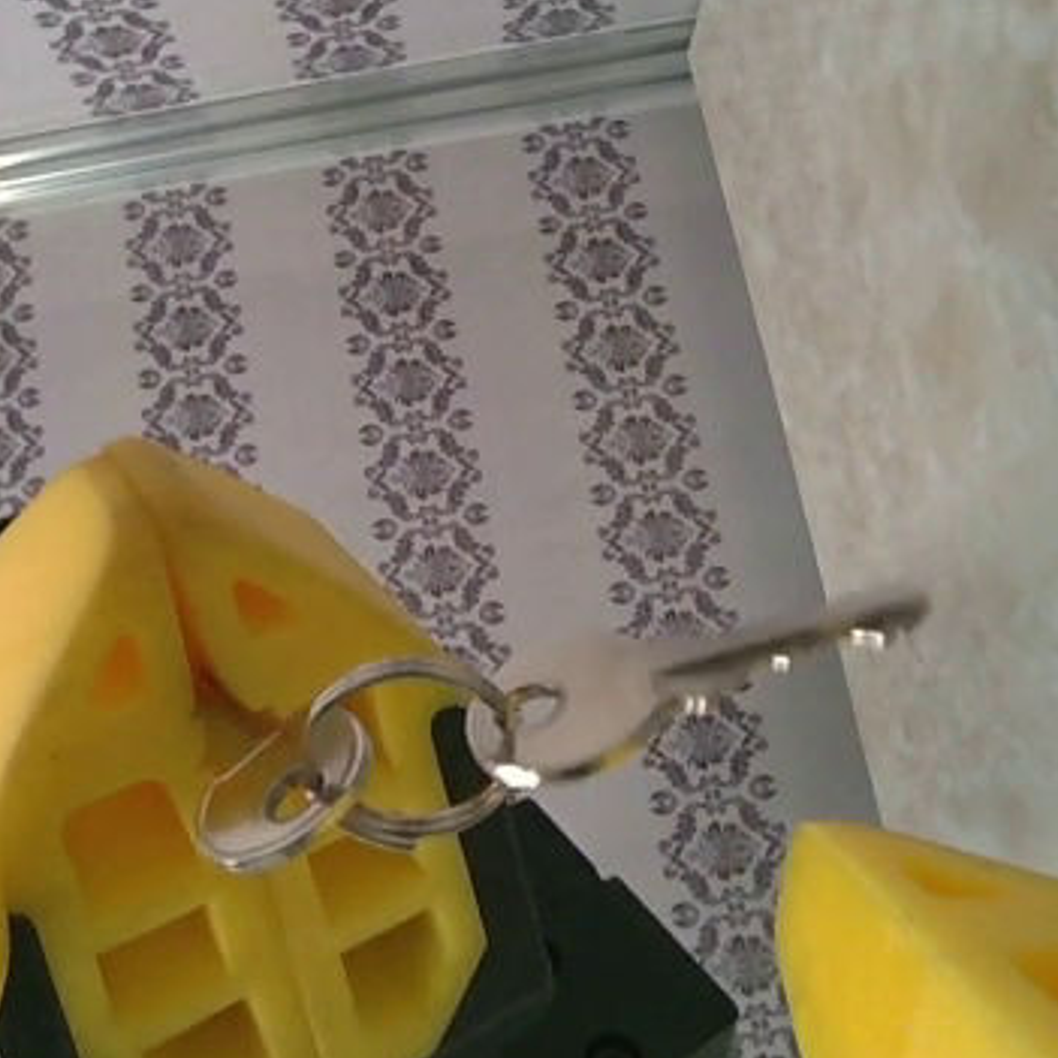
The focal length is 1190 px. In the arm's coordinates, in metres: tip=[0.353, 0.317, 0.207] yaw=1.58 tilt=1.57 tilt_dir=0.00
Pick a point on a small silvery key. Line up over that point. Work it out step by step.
Small silvery key: pixel (278, 785)
Where the gripper would land: (391, 882)
Gap right in the picture ≈ -0.003 m
Gap up in the picture ≈ -0.010 m, after correcting for the viewing angle (in raw pixels, the point is above the landing spot)
Picture right, in the arm's axes = (cos(yaw), sin(yaw)) = (cos(1.58), sin(1.58)) = (-0.009, 1.000)
Picture up, in the arm's axes = (-sin(yaw), cos(yaw)) = (-1.000, -0.009)
Move = gap right * picture right + gap up * picture up = -0.003 * (-0.009, 1.000) + (-0.010) * (-1.000, -0.009) = (0.010, -0.003) m
New position = tip + move = (0.353, 0.317) + (0.010, -0.003) = (0.363, 0.314) m
Length of the move = sqrt(0.010^2 + (-0.003)^2) = 0.010 m
Lined up before the move (within 0.02 m)? 0.010 < 0.02, so yes
